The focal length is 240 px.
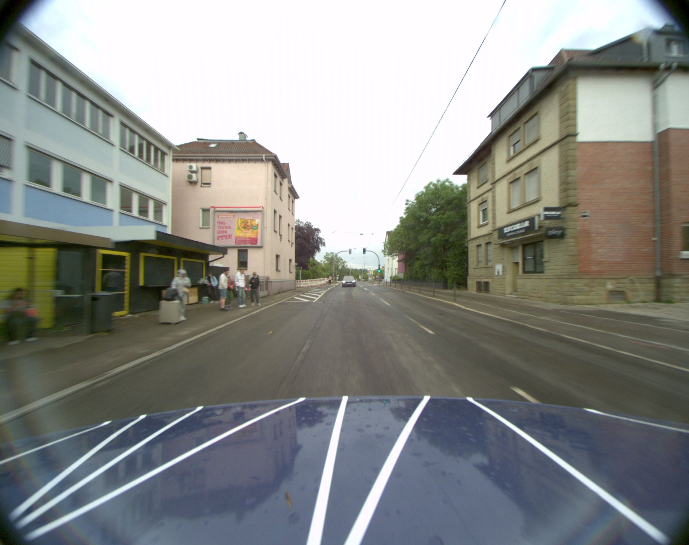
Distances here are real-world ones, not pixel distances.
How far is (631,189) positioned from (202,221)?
84.9 feet

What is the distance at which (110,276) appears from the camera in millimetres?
8491

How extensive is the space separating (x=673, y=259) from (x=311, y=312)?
52.4 feet

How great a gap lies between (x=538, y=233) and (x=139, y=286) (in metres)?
18.5

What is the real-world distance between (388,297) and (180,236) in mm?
16190

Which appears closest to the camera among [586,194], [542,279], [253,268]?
[586,194]

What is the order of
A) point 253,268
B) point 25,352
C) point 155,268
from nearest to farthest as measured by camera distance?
point 25,352
point 155,268
point 253,268

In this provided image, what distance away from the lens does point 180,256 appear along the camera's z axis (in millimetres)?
11234

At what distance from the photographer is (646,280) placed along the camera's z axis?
10.9 metres

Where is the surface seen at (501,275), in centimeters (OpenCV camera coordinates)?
(1019, 3, 1588)

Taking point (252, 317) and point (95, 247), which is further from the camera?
point (252, 317)

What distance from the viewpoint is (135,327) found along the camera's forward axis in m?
7.48

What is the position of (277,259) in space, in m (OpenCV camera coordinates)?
(-5.98, -1.37, 21.06)

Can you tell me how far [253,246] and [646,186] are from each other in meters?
22.0

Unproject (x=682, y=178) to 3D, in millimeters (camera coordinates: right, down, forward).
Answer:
(14605, -4179, 10505)

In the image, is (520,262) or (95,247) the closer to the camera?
(95,247)

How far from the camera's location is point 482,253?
1943cm

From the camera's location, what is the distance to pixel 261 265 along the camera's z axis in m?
18.4

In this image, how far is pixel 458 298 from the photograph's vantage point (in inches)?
613

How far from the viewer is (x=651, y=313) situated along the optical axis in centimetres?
911

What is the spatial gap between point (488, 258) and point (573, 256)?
25.0 ft

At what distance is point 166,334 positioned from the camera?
6.97 meters

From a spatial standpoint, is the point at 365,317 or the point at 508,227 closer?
the point at 365,317
